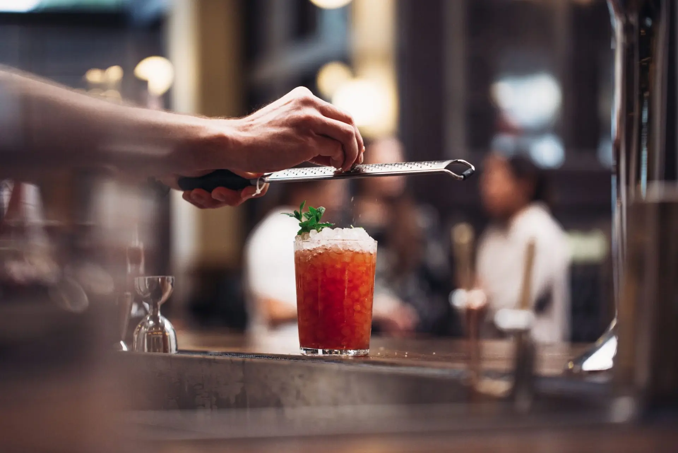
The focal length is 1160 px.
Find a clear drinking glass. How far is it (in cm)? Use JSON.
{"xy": [335, 295], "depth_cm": 117.4}
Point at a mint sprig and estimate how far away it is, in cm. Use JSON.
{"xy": [309, 219], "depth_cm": 120.7}
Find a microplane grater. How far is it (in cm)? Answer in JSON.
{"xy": [324, 173], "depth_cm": 120.2}
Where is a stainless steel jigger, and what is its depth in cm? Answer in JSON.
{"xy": [154, 321], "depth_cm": 120.6}
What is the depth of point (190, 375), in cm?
107.7
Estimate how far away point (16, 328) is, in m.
0.827
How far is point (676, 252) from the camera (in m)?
0.881
